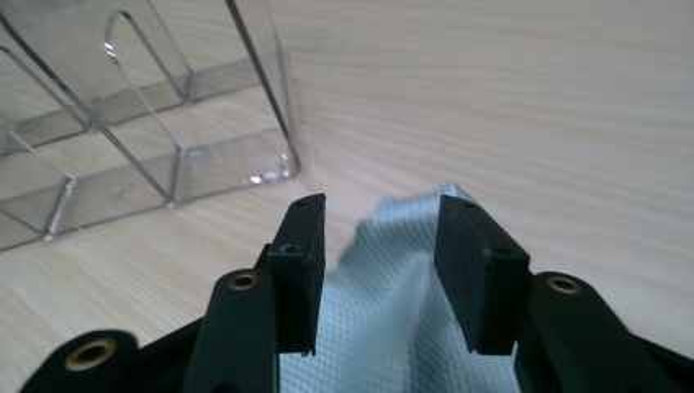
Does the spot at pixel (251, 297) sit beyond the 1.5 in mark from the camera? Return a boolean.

True

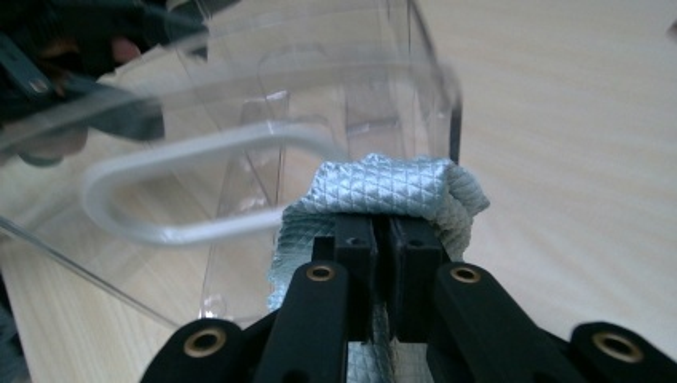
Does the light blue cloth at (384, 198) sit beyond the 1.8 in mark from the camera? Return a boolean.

True

